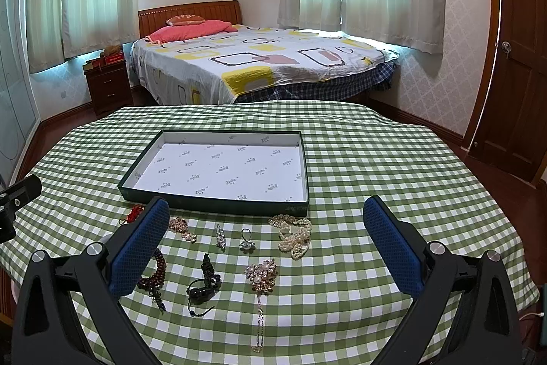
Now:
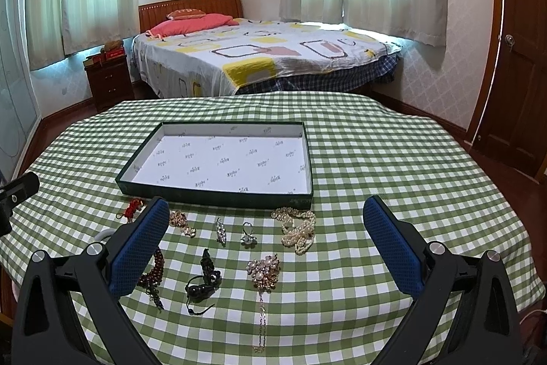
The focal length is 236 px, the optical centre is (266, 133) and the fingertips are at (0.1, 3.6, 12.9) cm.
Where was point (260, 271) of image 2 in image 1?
[258, 275]
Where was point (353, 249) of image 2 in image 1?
[347, 255]
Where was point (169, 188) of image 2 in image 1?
[170, 195]
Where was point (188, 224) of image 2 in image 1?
[189, 229]
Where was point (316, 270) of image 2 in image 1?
[311, 274]
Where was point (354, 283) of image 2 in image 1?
[347, 286]
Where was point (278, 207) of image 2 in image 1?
[275, 214]
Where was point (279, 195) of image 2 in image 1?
[277, 203]
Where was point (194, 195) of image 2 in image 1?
[195, 202]
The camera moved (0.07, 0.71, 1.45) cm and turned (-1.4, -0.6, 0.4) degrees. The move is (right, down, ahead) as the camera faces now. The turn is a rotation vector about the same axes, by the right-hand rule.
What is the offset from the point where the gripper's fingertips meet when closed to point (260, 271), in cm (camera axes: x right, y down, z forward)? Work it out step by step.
Match in image 1: (258, 275)
Lens distortion: too large to triangulate
Depth by eye ≈ 23.9 cm
Right of the camera ≈ -0.7 cm
Down from the camera ≈ 16.0 cm
From the fingertips = (right, down, depth) - fingertips = (-0.7, 16.0, 23.9) - (0.1, 3.6, 12.9) = (-0.8, 12.4, 11.0) cm
Between the fingers? no
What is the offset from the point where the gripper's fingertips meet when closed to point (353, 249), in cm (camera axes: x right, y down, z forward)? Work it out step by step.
Match in image 1: (347, 255)
Lens distortion: too large to triangulate
Depth by eye ≈ 26.7 cm
Right of the camera ≈ 11.3 cm
Down from the camera ≈ 15.3 cm
From the fingertips = (right, down, depth) - fingertips = (11.3, 15.3, 26.7) - (0.1, 3.6, 12.9) = (11.2, 11.7, 13.8) cm
Between the fingers? no
